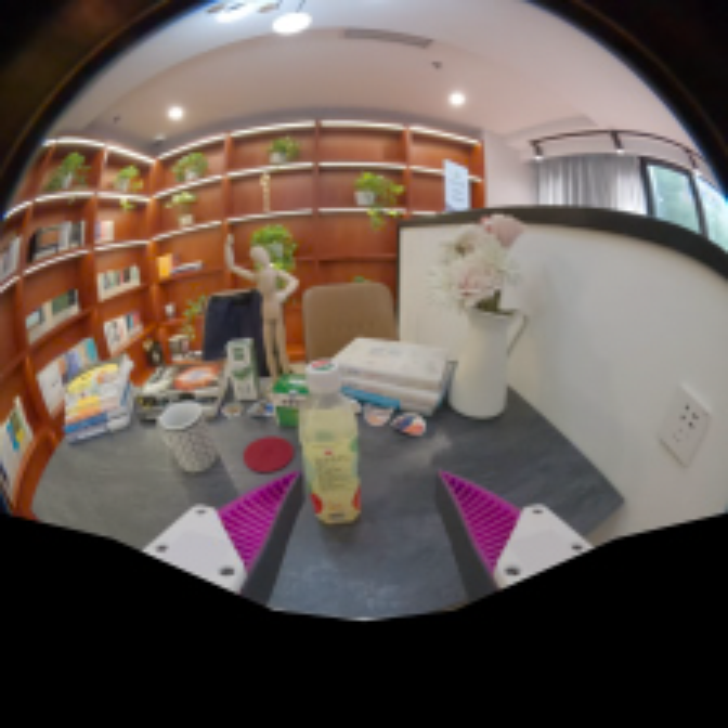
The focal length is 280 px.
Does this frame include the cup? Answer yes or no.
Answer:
yes
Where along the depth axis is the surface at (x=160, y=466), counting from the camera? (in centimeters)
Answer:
39.0
